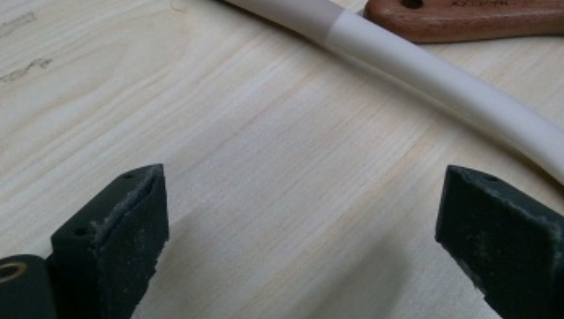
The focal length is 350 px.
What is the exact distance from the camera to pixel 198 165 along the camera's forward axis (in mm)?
119

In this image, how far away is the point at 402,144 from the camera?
129mm

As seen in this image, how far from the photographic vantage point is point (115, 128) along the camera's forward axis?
0.401 ft

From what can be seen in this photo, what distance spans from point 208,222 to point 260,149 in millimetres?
31

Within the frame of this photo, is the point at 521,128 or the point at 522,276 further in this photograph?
the point at 521,128

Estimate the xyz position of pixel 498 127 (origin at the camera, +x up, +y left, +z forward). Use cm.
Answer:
(1.1, -7.6, 12.5)

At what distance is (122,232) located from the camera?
67 mm

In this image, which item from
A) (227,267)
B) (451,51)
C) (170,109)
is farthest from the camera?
(451,51)

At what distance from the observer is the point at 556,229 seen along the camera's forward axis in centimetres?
6.3

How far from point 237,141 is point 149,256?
55 millimetres

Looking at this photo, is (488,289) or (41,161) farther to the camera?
(41,161)

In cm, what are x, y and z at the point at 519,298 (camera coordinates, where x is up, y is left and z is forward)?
(-2.7, -4.6, 6.9)

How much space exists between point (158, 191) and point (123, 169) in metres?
0.04

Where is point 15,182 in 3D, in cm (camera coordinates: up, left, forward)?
(-0.7, 8.6, 11.0)

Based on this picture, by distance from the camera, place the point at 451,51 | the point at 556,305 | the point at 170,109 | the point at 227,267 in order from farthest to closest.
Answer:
the point at 451,51
the point at 170,109
the point at 227,267
the point at 556,305

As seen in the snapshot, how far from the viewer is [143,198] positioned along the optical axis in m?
0.07

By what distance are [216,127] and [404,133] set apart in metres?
0.07

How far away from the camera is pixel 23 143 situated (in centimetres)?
11.7

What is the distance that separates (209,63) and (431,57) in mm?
83

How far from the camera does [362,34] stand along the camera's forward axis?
5.12 inches

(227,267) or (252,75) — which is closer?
(227,267)

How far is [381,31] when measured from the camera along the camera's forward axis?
13.0cm

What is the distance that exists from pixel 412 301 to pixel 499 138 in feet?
0.24
